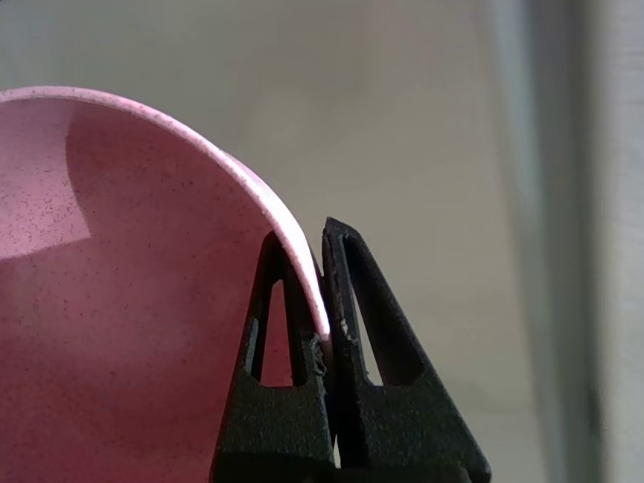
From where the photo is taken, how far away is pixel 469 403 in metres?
0.327

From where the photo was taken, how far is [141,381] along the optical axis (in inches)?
6.69

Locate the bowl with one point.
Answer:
(39, 304)

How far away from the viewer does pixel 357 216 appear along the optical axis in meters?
0.260

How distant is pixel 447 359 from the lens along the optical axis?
30.8cm

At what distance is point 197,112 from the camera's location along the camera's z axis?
0.806 ft
